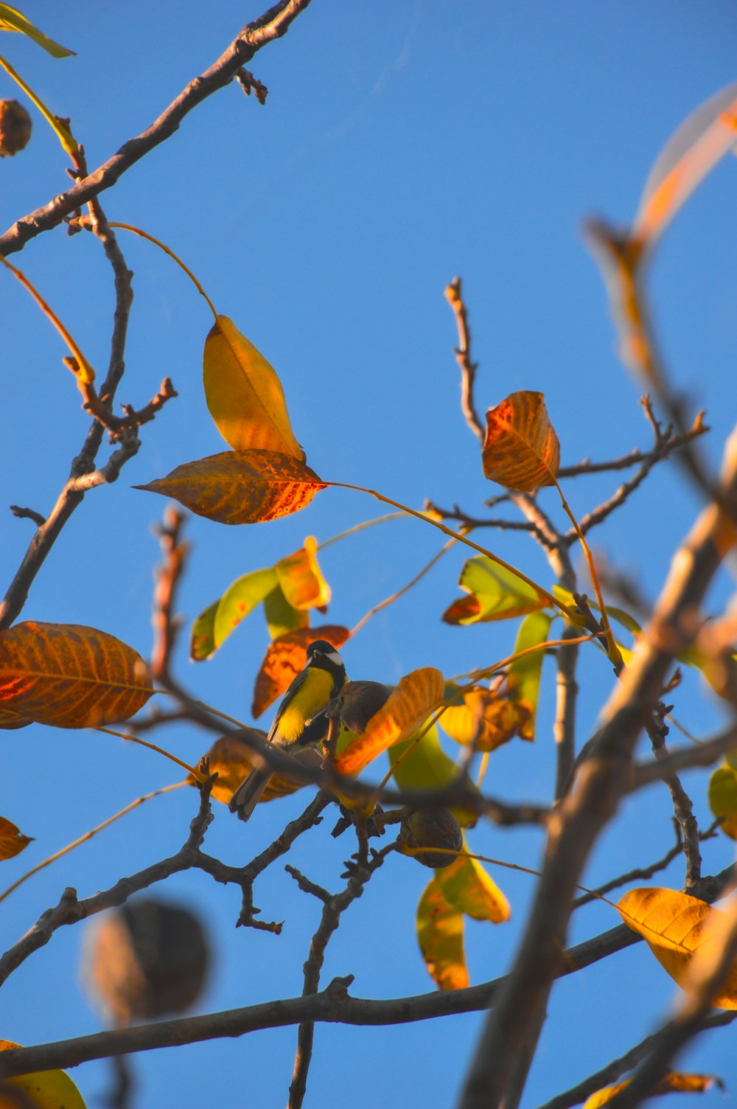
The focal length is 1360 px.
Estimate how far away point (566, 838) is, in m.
0.40
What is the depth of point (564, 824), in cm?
39.9
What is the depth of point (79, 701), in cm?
59.0
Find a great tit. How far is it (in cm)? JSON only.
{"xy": [297, 719], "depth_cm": 97.4}
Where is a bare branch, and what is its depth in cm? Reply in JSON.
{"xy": [464, 358], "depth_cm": 93.7}
